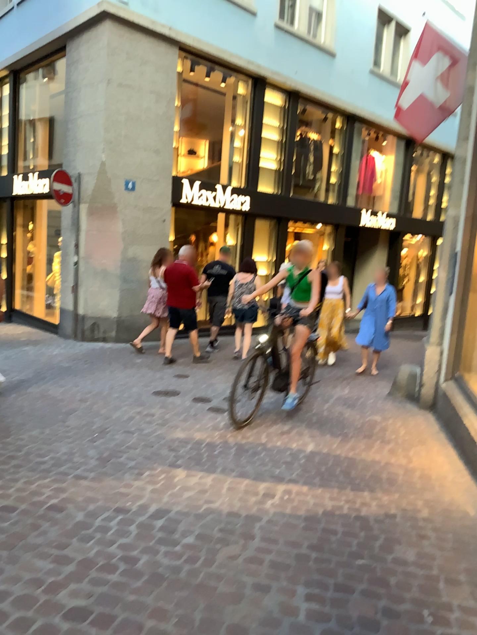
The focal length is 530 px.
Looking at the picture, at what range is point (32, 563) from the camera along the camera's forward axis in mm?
2312

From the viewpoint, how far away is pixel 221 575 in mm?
2336

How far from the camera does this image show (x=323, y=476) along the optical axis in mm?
3674

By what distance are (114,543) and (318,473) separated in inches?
65.1

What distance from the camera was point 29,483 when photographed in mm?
3129

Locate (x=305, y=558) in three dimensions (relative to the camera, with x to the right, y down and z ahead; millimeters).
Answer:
(328, 1194, 2545)

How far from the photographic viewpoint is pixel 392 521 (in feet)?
9.96

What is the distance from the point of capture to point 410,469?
13.0ft

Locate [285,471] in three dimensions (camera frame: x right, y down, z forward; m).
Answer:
(0.34, 1.13, 3.71)

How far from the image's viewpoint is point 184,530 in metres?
2.72

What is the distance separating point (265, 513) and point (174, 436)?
144 centimetres

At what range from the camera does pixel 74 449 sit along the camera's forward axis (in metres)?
3.76

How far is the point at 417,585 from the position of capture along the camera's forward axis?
2.38 m

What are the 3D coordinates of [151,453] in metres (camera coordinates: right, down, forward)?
(-0.62, 1.04, 3.82)

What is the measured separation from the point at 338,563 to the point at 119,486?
4.56 ft
